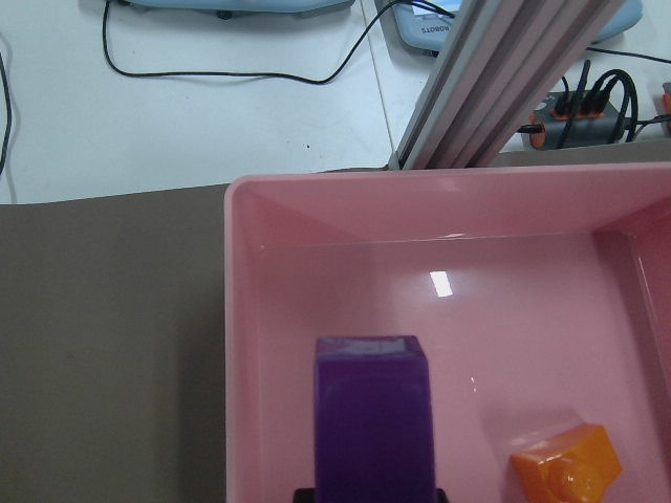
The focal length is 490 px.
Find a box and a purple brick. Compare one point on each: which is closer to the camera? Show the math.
Box: at (240, 347), depth ≈ 26.5 cm
Purple brick: at (373, 413), depth ≈ 13.1 cm
Compare the depths: 13.1 < 26.5
Closer to the camera: purple brick
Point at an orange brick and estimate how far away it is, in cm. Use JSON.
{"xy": [567, 472], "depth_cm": 29.6}
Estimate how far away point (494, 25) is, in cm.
21.4
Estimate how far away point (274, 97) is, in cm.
53.1
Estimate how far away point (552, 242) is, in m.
0.388
